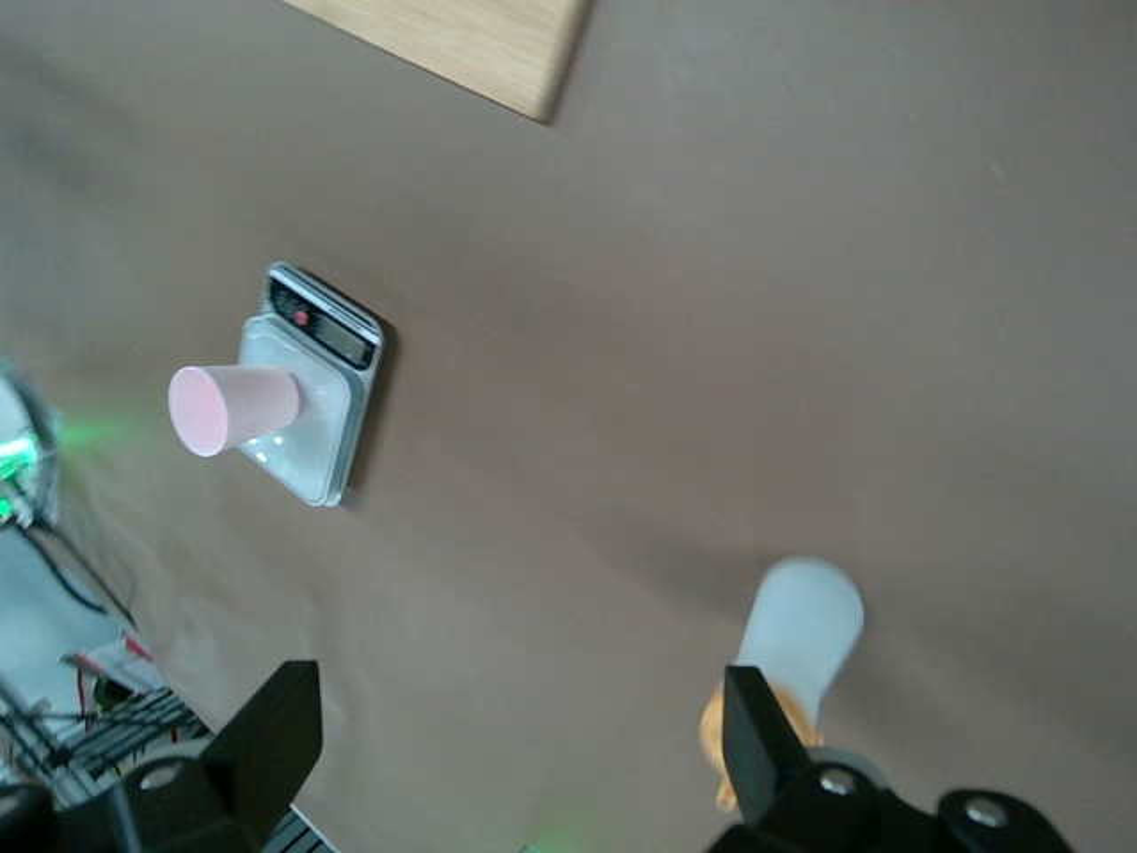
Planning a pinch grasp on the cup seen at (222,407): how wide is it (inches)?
About 2.6 in
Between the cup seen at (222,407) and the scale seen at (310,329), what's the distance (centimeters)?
About 11.2 cm
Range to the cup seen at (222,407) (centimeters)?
About 54.9 cm
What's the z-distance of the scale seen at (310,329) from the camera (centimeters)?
About 62.3 cm
